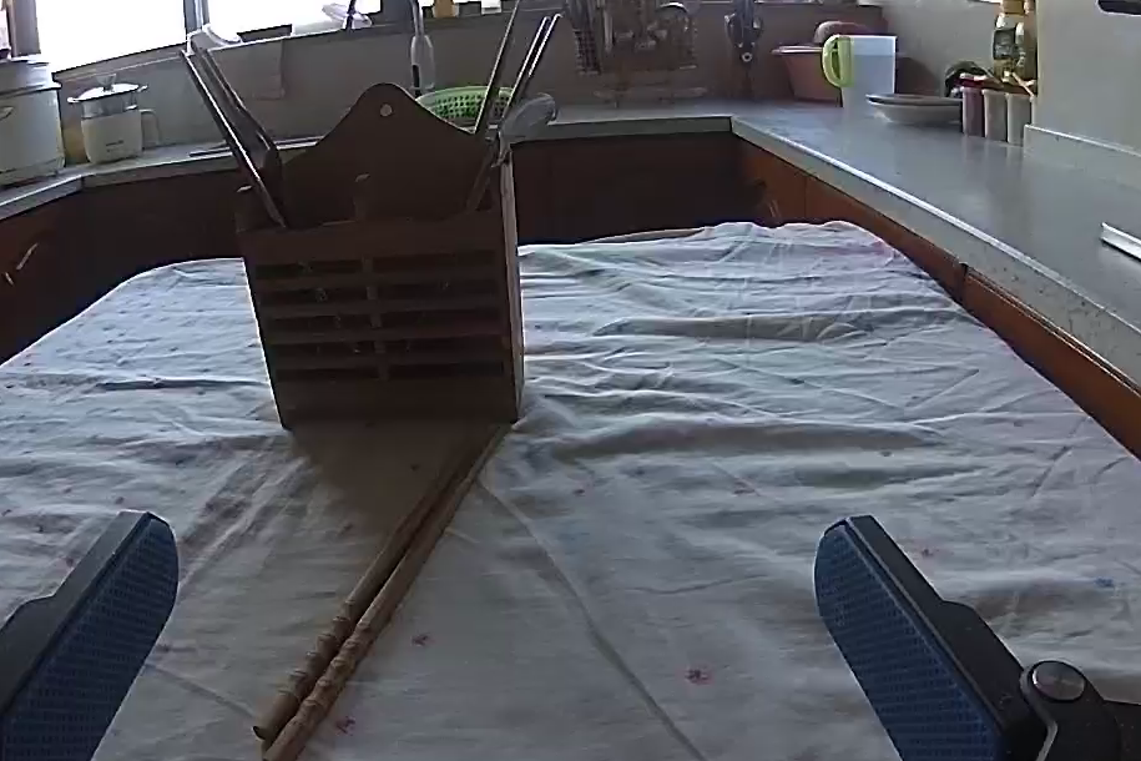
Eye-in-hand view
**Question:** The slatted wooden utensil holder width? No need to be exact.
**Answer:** About 15 centimeters across.

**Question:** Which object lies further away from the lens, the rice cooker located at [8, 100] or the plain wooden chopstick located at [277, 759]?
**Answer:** The rice cooker is further away.

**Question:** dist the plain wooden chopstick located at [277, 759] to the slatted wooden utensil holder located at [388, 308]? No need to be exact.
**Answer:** It's about 25 centimeters.

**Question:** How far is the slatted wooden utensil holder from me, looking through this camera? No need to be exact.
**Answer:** Roughly 41 centimeters from the viewpoint.

